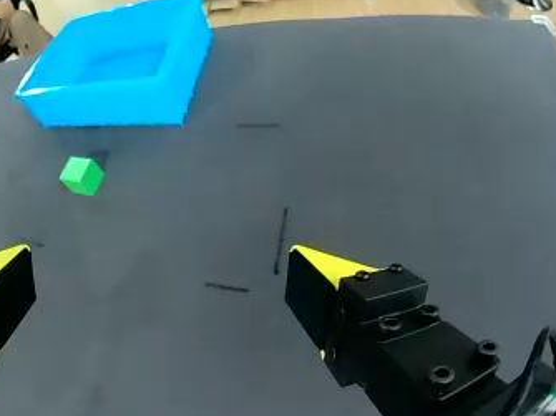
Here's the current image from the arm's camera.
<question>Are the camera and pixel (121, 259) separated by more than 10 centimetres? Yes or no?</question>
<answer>Yes.</answer>
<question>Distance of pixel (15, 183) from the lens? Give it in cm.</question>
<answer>About 35.8 centimetres.</answer>
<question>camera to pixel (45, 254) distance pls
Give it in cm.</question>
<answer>About 30.5 centimetres.</answer>
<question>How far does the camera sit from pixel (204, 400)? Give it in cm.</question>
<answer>About 23.1 centimetres.</answer>
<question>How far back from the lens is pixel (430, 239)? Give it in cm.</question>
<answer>About 26.7 centimetres.</answer>
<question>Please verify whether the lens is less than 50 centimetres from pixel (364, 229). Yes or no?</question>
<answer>Yes.</answer>
